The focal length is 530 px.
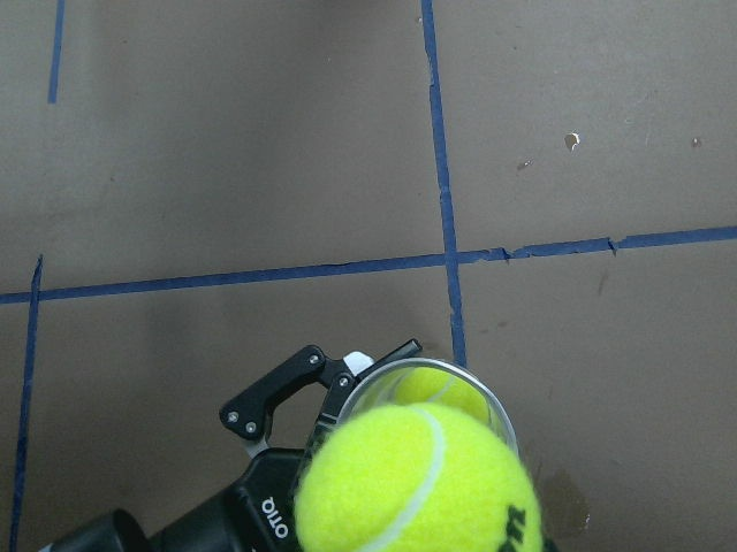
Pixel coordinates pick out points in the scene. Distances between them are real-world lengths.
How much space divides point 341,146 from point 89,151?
0.261 m

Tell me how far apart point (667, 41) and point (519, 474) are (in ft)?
1.451

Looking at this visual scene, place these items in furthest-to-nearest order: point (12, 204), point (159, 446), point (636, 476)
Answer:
point (12, 204)
point (159, 446)
point (636, 476)

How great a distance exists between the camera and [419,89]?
0.482 metres

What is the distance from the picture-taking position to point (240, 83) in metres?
0.518

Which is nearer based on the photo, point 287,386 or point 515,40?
point 287,386

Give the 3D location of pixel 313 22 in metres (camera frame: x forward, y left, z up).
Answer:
(0.516, 0.054, 0.245)

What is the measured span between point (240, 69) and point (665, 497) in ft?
1.690

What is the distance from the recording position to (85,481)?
46.5 cm

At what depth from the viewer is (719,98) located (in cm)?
43.2

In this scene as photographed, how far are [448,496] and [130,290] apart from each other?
43.6 cm

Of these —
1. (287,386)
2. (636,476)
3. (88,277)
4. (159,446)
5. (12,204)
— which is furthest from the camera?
(12,204)

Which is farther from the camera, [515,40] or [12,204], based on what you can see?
[12,204]

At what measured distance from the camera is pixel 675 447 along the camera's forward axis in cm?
38.8

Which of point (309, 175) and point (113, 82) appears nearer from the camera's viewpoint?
point (309, 175)

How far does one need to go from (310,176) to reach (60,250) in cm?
25.8

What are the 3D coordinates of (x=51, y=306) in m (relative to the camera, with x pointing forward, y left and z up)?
(0.507, 0.304, -0.031)

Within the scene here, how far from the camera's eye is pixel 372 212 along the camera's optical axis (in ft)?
1.532

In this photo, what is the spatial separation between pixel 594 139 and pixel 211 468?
42.3cm

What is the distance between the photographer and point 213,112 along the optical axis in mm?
517

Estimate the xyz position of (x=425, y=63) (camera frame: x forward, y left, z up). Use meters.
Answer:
(0.486, -0.051, 0.192)

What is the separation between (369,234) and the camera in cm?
46.3

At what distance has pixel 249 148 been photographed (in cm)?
50.2
